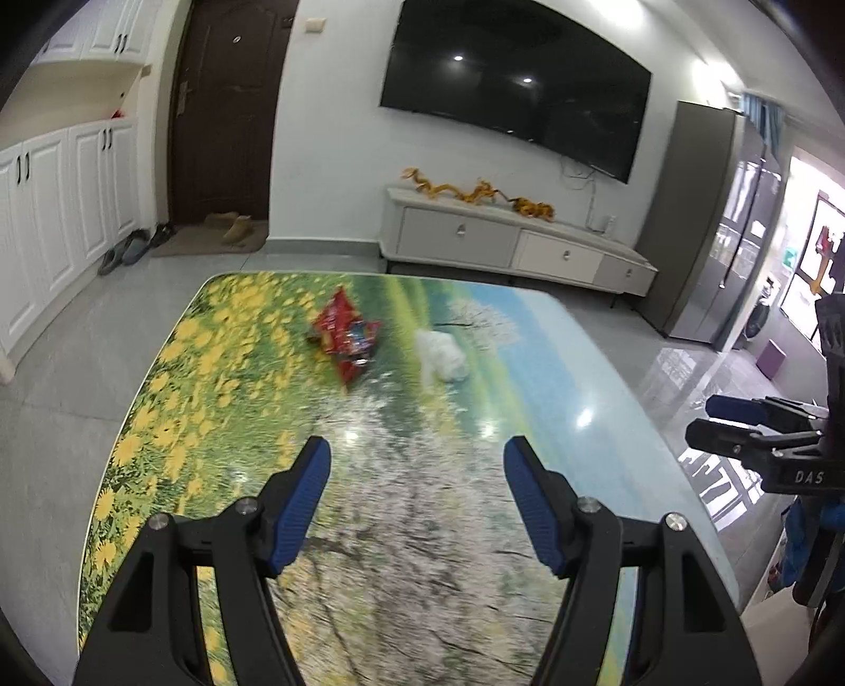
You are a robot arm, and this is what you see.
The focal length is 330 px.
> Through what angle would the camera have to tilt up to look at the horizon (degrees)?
36
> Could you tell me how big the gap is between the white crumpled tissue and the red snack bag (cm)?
5
